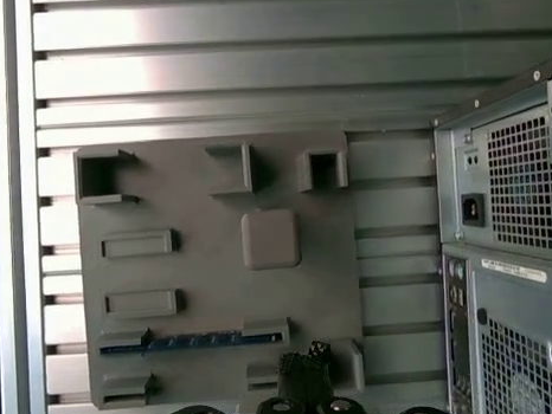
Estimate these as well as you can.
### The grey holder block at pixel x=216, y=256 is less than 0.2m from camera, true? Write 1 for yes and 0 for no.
0

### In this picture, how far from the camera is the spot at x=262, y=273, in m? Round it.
0.37m

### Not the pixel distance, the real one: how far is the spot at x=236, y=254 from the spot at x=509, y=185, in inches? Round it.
8in

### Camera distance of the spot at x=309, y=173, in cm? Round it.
34cm

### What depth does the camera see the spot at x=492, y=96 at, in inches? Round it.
11in

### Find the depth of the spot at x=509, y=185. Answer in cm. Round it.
29cm

